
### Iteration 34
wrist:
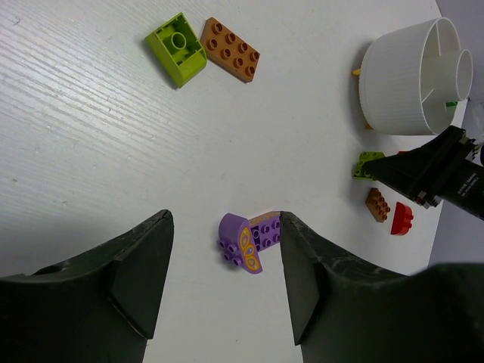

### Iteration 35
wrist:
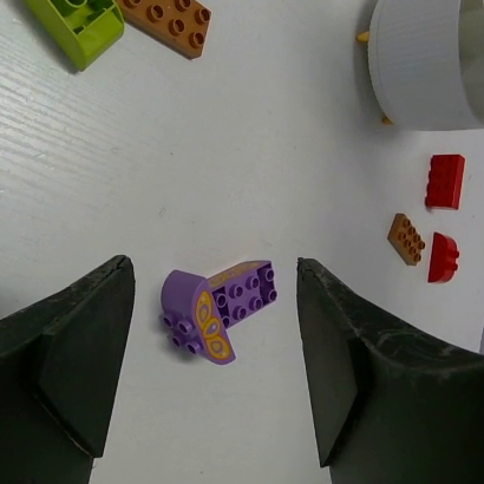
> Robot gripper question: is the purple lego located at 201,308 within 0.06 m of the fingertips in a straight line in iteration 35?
no
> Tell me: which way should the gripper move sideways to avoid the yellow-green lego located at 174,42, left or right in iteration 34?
right
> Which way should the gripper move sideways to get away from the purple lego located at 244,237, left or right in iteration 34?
left
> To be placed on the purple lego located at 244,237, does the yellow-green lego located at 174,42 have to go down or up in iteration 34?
down
